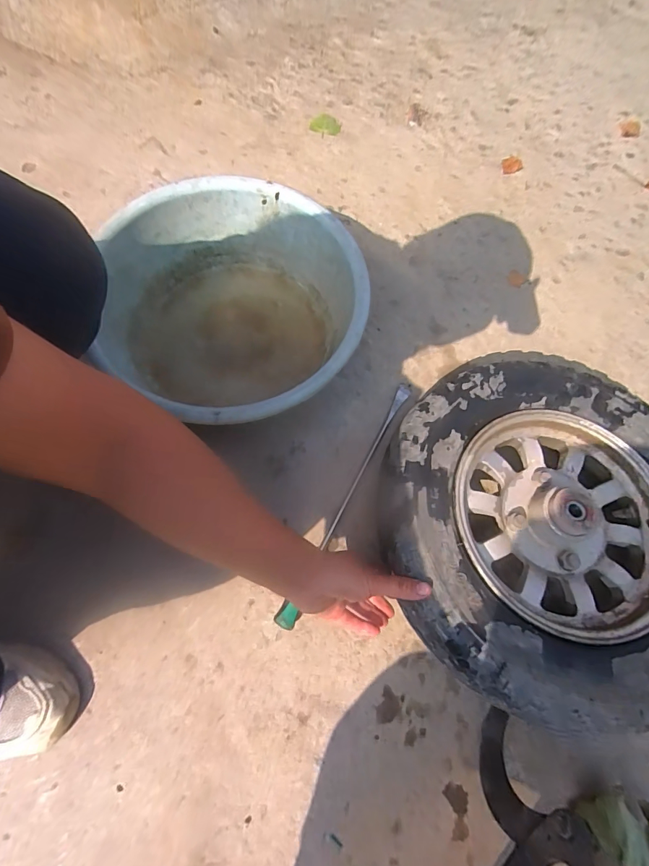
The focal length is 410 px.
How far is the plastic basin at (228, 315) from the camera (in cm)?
58.7
